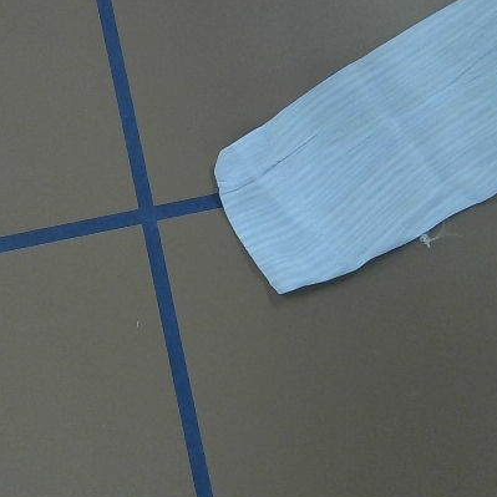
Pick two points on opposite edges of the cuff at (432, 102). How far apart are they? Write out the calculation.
Physical span ≈ 12.7 cm
Edge pixels: (390, 40), (495, 193)
Apparent span = √((495 - 390)² + (193 - 40)²) = 186 px
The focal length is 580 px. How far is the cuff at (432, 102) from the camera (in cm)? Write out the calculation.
Depth = focal length × physical span / apparent span = 580 × 12.7 / 186 = 39.6 cm
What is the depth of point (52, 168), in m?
0.382
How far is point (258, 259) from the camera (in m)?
0.377
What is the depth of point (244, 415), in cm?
36.5
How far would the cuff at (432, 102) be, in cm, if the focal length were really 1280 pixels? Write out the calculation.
Depth = focal length × physical span / apparent span = 1280 × 12.7 / 186 = 87.4 cm
